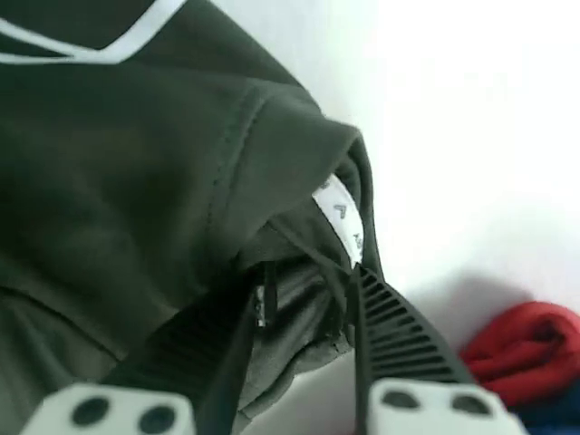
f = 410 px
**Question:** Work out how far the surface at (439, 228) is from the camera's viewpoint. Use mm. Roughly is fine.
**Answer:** 140 mm

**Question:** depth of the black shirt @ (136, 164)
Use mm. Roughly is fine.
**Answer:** 127 mm

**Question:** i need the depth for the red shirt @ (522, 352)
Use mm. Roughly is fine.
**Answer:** 130 mm

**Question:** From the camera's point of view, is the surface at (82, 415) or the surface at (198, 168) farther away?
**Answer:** the surface at (198, 168)

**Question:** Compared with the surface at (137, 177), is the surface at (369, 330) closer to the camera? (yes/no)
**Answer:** yes

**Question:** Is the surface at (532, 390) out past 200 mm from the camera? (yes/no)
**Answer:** no

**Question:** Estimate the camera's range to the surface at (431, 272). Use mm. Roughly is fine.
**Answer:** 146 mm

